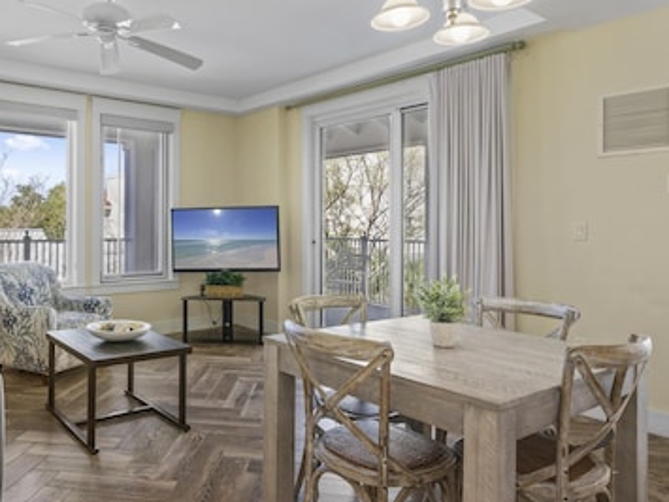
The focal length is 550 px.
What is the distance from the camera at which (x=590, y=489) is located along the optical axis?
73.3 inches

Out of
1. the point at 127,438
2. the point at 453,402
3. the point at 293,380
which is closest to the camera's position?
the point at 453,402

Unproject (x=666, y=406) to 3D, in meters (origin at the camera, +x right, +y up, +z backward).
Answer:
(1.86, -0.89, -3.61)

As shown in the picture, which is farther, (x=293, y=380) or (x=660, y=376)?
(x=660, y=376)

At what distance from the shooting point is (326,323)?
233 inches

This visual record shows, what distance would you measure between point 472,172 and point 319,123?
2.01 m

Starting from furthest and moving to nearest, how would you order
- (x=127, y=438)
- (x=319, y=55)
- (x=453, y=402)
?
(x=319, y=55) → (x=127, y=438) → (x=453, y=402)

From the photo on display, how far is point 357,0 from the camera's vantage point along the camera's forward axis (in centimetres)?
351

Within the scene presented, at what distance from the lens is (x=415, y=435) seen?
6.94 ft

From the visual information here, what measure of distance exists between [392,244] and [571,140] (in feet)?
5.54

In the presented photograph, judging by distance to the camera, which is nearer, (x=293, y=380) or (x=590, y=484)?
(x=590, y=484)

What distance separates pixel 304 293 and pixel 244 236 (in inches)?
33.9

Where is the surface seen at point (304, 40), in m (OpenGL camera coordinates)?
(-0.25, 1.62, -4.22)

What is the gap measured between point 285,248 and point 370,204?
3.67 ft

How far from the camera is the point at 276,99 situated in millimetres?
5665

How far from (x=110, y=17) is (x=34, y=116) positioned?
2357 millimetres

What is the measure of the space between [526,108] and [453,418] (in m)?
2.93

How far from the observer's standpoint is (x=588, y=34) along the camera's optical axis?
3.77m

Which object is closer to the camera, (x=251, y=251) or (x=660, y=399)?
(x=660, y=399)

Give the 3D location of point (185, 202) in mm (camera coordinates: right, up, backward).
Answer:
(-1673, 536, -5916)

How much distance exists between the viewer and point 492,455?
5.20ft

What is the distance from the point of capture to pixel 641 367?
6.50ft

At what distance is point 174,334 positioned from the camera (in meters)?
5.86
